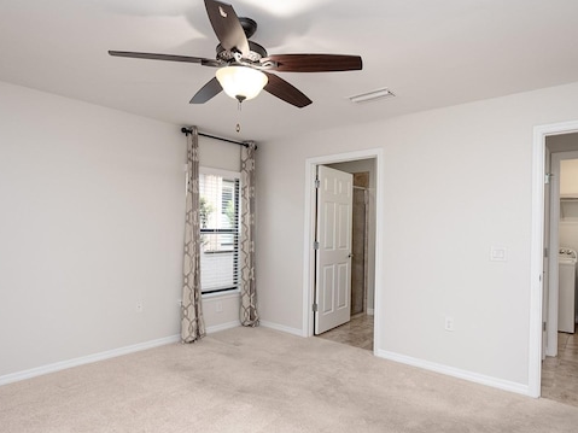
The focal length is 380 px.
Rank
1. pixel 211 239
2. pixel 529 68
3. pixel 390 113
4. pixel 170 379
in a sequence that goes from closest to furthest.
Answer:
1. pixel 529 68
2. pixel 170 379
3. pixel 390 113
4. pixel 211 239

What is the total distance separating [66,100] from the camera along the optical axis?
11.7ft

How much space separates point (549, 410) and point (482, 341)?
688mm

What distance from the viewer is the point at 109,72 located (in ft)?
9.72

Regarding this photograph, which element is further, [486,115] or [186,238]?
[186,238]

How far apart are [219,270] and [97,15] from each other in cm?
331

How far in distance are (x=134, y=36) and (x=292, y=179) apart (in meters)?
2.76

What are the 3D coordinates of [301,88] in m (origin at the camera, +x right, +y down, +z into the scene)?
(0.10, -1.05, 3.19)

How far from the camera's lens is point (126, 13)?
2141 mm

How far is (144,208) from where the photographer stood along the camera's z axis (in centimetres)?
415

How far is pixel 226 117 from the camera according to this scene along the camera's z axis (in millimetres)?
4072

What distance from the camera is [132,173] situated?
160 inches

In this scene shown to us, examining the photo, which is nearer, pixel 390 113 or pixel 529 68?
pixel 529 68

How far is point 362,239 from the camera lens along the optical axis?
604cm

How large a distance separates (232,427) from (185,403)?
0.52m

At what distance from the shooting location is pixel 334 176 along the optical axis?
507 cm

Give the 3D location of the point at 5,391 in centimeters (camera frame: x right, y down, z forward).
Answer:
(-223, 138, 297)

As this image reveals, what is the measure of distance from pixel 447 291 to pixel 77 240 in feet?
11.5

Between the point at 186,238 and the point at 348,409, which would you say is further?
the point at 186,238

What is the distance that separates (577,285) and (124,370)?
5.89 m

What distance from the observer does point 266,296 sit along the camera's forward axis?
5.11 metres

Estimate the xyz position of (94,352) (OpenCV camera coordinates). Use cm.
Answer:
(-190, 134, 370)

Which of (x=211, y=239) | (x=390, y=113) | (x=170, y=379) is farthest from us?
(x=211, y=239)
